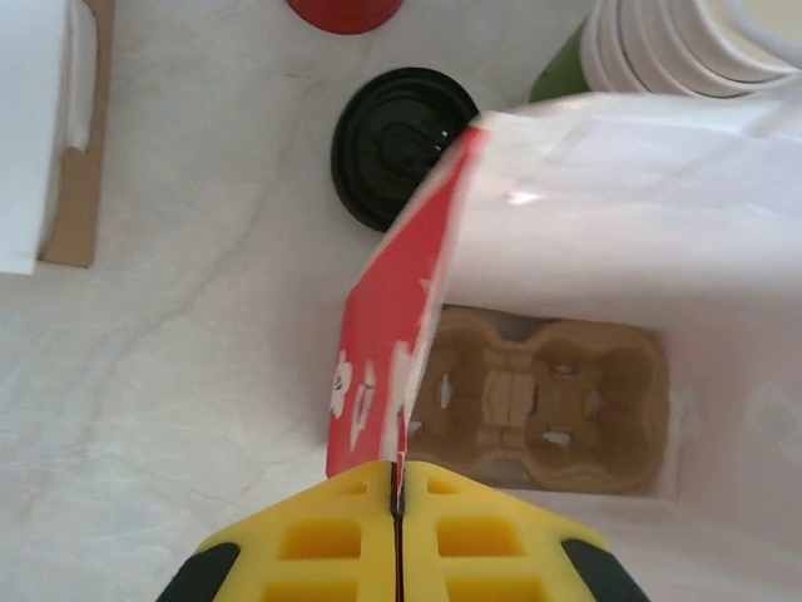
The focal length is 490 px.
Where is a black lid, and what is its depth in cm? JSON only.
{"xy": [396, 126], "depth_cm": 28.7}
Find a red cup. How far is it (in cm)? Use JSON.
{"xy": [371, 18], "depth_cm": 31.8}
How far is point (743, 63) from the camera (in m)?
0.188
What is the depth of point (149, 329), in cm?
31.2
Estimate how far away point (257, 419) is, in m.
0.325
